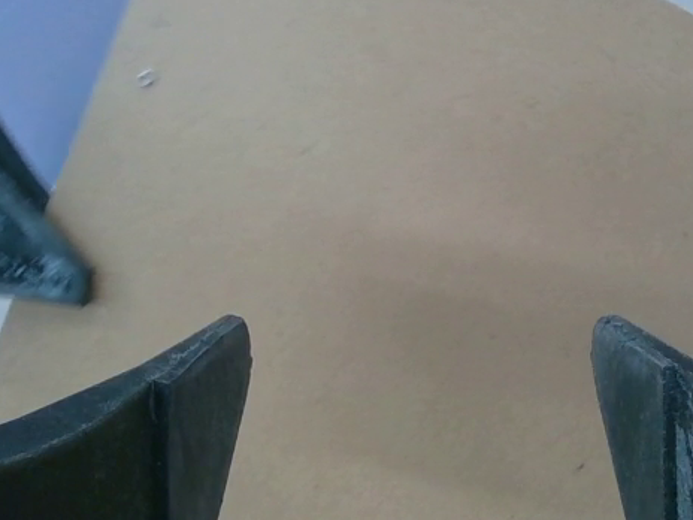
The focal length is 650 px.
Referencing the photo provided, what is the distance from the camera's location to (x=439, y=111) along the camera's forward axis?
8.80 inches

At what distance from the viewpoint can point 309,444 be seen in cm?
22.1

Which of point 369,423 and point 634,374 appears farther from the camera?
point 369,423

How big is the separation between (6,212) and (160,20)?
0.079 metres

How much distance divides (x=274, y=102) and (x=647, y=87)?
132 mm

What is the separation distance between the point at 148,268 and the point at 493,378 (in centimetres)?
12.2

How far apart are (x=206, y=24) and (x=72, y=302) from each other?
0.335ft

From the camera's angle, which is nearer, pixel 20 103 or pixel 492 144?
pixel 492 144

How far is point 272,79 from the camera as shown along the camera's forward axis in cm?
22.5

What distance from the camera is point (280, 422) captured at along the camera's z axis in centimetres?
22.2

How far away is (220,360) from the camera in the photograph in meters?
0.131

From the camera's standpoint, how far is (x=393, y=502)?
0.217m

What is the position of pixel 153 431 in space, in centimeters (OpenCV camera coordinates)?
(-2.8, 2.6, 10.1)

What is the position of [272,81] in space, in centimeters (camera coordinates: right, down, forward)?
(-2.4, -6.1, 22.5)

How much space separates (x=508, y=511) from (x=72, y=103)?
2.313 feet

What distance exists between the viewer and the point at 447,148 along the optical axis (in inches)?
8.77

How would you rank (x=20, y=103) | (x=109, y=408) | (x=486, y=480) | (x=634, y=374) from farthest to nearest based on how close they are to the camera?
1. (x=20, y=103)
2. (x=486, y=480)
3. (x=634, y=374)
4. (x=109, y=408)

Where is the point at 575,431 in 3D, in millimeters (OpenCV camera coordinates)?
(79, 59, 214)

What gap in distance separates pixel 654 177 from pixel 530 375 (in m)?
0.083

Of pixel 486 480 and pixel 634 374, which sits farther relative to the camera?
pixel 486 480

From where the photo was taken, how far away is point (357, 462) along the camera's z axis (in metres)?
0.219

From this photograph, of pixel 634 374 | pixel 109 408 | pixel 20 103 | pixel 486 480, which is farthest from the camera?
pixel 20 103

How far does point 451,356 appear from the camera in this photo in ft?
0.720
